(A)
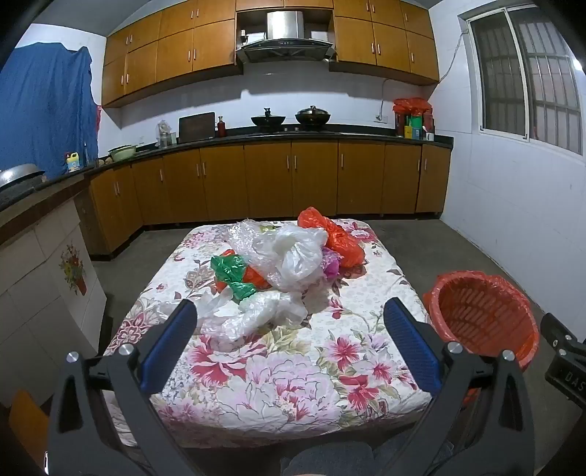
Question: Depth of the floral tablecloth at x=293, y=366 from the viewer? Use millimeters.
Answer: approximately 263mm

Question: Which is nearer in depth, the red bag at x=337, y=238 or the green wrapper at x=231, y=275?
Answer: the green wrapper

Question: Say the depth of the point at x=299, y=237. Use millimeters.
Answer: approximately 355mm

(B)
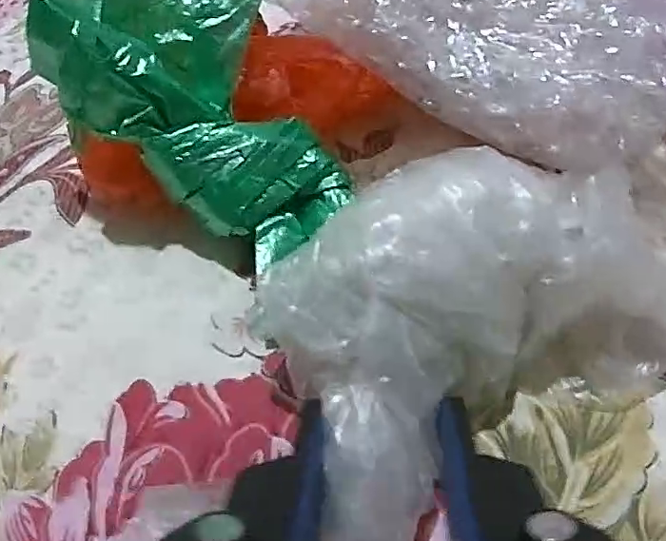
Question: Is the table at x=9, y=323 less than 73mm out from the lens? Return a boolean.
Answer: false

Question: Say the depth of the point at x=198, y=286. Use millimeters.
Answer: approximately 158mm

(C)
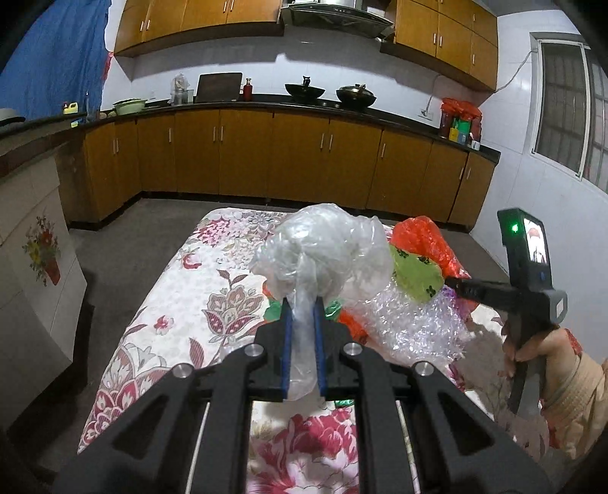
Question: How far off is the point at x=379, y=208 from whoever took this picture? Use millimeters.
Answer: approximately 1735mm

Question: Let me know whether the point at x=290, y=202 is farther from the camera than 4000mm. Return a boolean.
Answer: false

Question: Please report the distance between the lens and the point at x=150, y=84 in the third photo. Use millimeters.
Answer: approximately 1543mm

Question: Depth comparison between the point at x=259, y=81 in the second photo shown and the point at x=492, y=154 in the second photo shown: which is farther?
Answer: the point at x=259, y=81 in the second photo shown

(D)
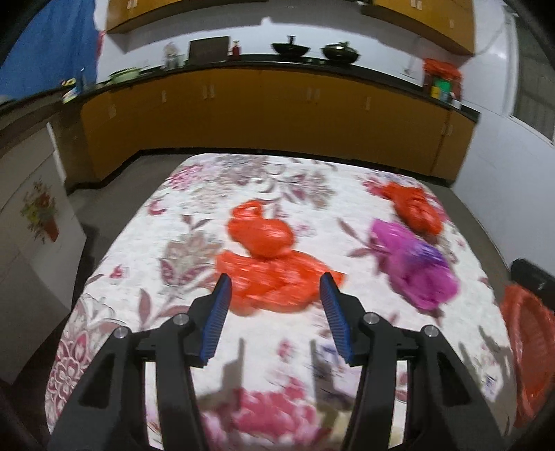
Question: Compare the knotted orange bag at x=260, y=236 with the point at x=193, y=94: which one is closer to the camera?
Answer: the knotted orange bag at x=260, y=236

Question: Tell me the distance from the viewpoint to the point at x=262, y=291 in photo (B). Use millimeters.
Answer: approximately 118mm

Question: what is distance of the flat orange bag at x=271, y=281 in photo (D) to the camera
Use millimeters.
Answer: approximately 183mm

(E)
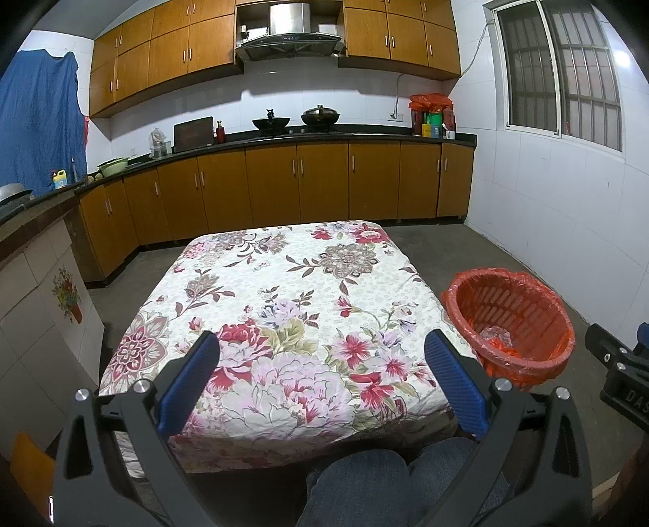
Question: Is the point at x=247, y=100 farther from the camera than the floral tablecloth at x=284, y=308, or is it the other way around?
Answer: the point at x=247, y=100

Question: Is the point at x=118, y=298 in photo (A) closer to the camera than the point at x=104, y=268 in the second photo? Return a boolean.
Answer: false

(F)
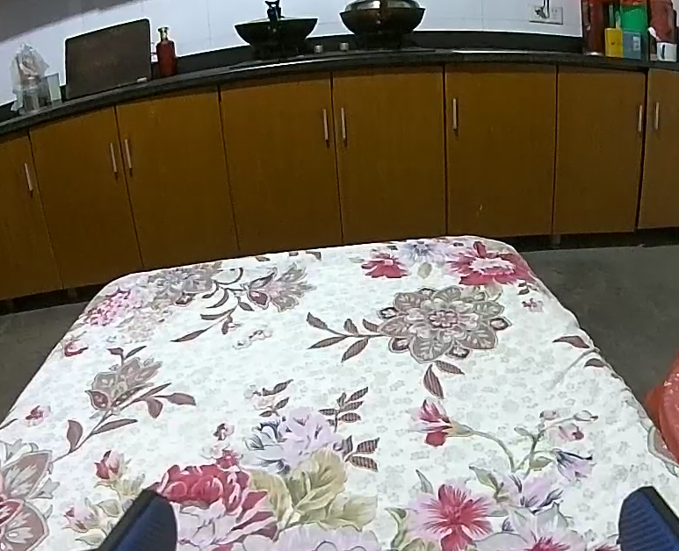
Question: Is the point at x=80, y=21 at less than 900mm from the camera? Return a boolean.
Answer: false

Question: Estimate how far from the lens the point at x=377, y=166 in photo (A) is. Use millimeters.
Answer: approximately 1743mm

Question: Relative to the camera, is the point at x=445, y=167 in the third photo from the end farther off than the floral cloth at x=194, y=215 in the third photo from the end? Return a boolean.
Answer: true

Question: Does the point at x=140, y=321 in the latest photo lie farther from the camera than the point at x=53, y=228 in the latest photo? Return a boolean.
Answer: false

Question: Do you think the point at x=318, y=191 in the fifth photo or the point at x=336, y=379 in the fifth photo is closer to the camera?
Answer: the point at x=336, y=379 in the fifth photo

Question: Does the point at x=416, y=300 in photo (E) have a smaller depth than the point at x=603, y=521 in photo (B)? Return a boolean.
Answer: false

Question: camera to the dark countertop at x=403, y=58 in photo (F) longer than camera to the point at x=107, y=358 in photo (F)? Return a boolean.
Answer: true

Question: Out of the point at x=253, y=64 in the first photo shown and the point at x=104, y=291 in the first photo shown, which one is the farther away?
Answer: the point at x=253, y=64 in the first photo shown

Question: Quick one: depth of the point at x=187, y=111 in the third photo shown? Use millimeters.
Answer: approximately 1315mm

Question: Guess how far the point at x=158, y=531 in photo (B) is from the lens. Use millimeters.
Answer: approximately 112mm

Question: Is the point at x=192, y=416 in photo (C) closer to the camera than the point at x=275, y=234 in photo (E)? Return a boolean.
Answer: true

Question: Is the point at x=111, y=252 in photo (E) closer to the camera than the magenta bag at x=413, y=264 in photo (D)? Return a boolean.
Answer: false

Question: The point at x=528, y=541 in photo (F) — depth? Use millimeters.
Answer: approximately 261mm

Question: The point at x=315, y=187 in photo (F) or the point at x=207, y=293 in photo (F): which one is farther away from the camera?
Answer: the point at x=315, y=187 in photo (F)

